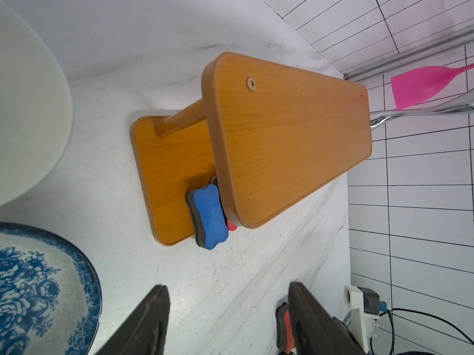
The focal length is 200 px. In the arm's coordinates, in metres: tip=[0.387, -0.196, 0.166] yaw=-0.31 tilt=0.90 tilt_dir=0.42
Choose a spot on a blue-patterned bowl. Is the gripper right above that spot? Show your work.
Blue-patterned bowl: at (14, 286)
Spot straight below the gripper: (123, 240)
Offset right in the picture ≈ -0.076 m
Offset up in the picture ≈ -0.018 m
Picture right, in the arm's axes = (cos(yaw), sin(yaw)) = (cos(-0.31), sin(-0.31)) = (0.952, -0.305)
Picture up, in the arm's axes = (-sin(yaw), cos(yaw)) = (0.305, 0.952)
Move = offset right × picture right + offset up × picture up = -0.076 × (0.952, -0.305) + (-0.018) × (0.305, 0.952) = (-0.078, 0.006) m
Target = tip + move = (0.387, -0.196) + (-0.078, 0.006) = (0.309, -0.190) m
Length of the move = √((-0.078)² + 0.006²) = 0.078 m
Lined up (within 0.02 m)? 0.078 ≥ 0.02, so no
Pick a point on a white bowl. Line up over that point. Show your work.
White bowl: at (1, 110)
Spot straight below the gripper: (123, 240)
Offset right in the picture ≈ -0.088 m
Offset up in the picture ≈ 0.102 m
Picture right, in the arm's axes = (cos(yaw), sin(yaw)) = (cos(-0.31), sin(-0.31)) = (0.952, -0.305)
Picture up, in the arm's axes = (-sin(yaw), cos(yaw)) = (0.305, 0.952)
Move = offset right × picture right + offset up × picture up = -0.088 × (0.952, -0.305) + 0.102 × (0.305, 0.952) = (-0.053, 0.124) m
Target = tip + move = (0.387, -0.196) + (-0.053, 0.124) = (0.334, -0.072) m
Length of the move = √((-0.053)² + 0.124²) = 0.135 m
Lined up already (within 0.02 m)? 0.135 ≥ 0.02, so no
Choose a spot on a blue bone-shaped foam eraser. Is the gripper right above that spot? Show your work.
Blue bone-shaped foam eraser: at (202, 198)
Spot straight below the gripper: (123, 240)
Offset right in the picture ≈ 0.076 m
Offset up in the picture ≈ 0.038 m
Picture right, in the arm's axes = (cos(yaw), sin(yaw)) = (cos(-0.31), sin(-0.31)) = (0.952, -0.305)
Picture up, in the arm's axes = (-sin(yaw), cos(yaw)) = (0.305, 0.952)
Move = offset right × picture right + offset up × picture up = 0.076 × (0.952, -0.305) + 0.038 × (0.305, 0.952) = (0.084, 0.013) m
Target = tip + move = (0.387, -0.196) + (0.084, 0.013) = (0.471, -0.183) m
Length of the move = √(0.084² + 0.013²) = 0.085 m
Lined up (within 0.02 m)? 0.085 ≥ 0.02, so no
